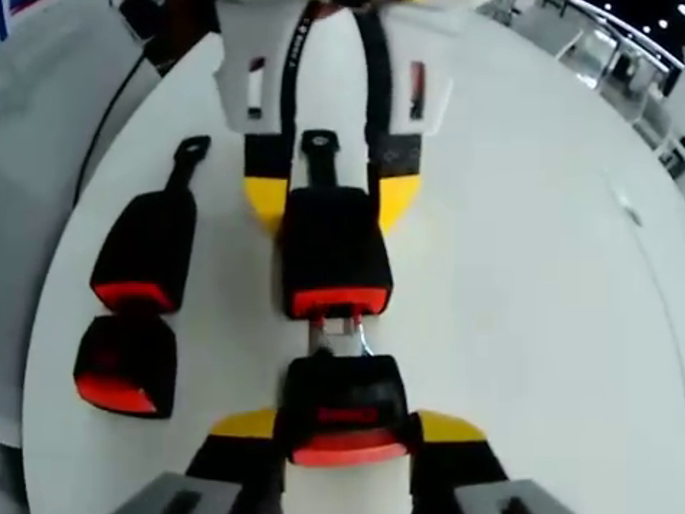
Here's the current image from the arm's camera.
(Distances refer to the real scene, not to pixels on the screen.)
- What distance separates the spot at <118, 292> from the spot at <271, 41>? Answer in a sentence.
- In the real scene, the spot at <118, 292> and the spot at <271, 41> are separated by 135 mm, point to point.
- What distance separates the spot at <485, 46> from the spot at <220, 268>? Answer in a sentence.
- In the real scene, the spot at <485, 46> and the spot at <220, 268> are separated by 795 mm, point to point.
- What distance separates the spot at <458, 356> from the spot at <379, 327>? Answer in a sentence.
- In the real scene, the spot at <458, 356> and the spot at <379, 327> are separated by 47 mm, point to point.
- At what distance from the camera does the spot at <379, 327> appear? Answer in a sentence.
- The spot at <379, 327> has a depth from the camera of 156 mm.
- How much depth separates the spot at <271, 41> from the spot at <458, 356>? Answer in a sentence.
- From the camera, the spot at <458, 356> is more distant than the spot at <271, 41> by 58 mm.
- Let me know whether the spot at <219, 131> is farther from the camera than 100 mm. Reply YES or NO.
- YES.
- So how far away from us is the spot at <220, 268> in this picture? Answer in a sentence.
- The image puts the spot at <220, 268> at a depth of 165 mm.
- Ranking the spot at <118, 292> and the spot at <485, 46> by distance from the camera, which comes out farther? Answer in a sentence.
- Between the spot at <118, 292> and the spot at <485, 46>, the more distant from the lens is the spot at <485, 46>.
